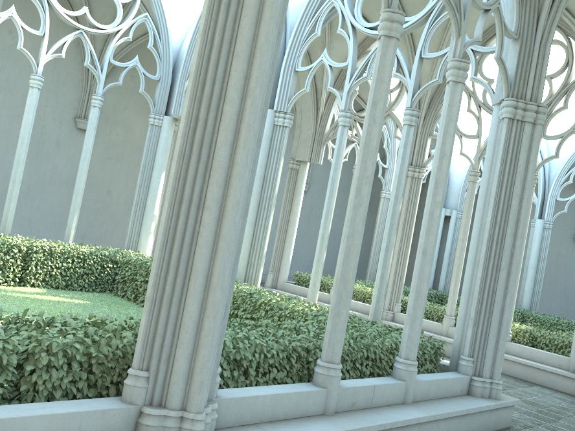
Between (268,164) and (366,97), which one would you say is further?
(366,97)

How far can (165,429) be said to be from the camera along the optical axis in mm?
3733

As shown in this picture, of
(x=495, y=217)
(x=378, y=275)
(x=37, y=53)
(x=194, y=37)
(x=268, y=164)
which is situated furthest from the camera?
(x=37, y=53)

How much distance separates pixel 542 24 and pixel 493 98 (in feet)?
3.48

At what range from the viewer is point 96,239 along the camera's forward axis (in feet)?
55.7

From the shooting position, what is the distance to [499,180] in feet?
23.3

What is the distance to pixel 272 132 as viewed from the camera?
10436 mm

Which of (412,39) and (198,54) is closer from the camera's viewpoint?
(198,54)

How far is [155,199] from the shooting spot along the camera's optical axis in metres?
13.1

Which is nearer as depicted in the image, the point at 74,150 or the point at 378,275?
the point at 378,275

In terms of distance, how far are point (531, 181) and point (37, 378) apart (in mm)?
5955

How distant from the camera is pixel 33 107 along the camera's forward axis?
1128 centimetres

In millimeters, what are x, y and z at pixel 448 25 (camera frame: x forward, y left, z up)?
(12409, -3499, 4132)

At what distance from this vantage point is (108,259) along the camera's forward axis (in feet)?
37.9

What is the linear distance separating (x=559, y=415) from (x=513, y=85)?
16.0 ft

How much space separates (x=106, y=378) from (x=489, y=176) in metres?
5.39

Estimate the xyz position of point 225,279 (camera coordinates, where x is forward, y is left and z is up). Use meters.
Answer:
(3.85, 0.41, -0.43)

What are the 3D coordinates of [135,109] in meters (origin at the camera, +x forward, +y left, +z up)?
(17.41, 4.60, 3.22)

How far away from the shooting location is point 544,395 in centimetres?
976

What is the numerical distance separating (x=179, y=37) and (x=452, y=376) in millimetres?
10520

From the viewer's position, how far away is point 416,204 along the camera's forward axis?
13.6 meters

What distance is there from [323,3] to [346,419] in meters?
7.64

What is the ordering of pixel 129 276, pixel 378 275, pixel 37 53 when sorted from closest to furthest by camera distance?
1. pixel 378 275
2. pixel 129 276
3. pixel 37 53
